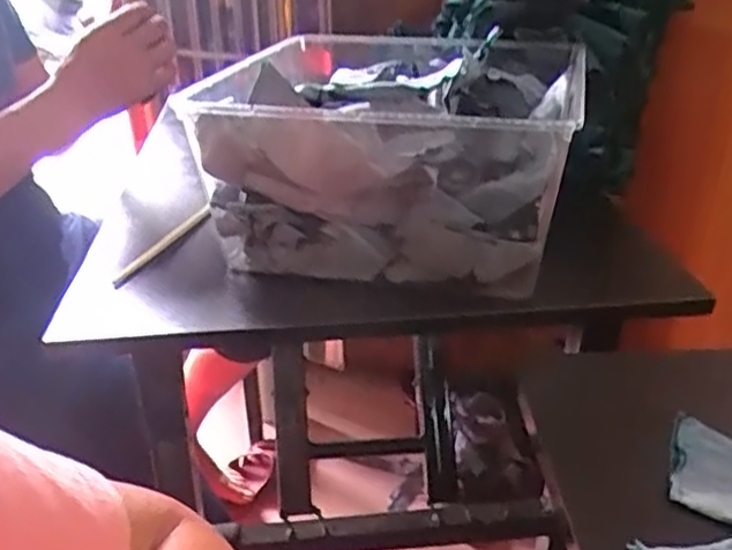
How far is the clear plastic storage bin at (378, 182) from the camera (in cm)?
67.5
